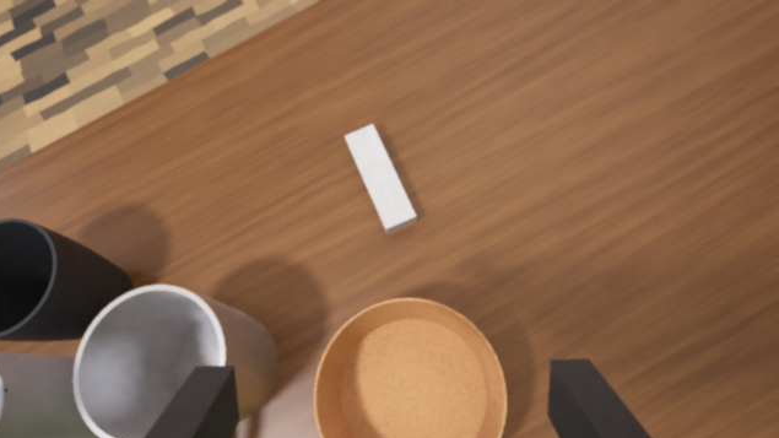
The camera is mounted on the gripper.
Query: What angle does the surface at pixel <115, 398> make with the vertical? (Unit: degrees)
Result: 0
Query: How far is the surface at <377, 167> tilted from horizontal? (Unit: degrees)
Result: 0
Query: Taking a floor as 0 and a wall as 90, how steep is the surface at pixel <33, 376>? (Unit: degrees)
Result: 90
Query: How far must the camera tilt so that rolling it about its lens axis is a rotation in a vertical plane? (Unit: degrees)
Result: 71
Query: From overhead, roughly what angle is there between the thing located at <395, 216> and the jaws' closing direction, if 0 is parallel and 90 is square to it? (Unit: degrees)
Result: 68
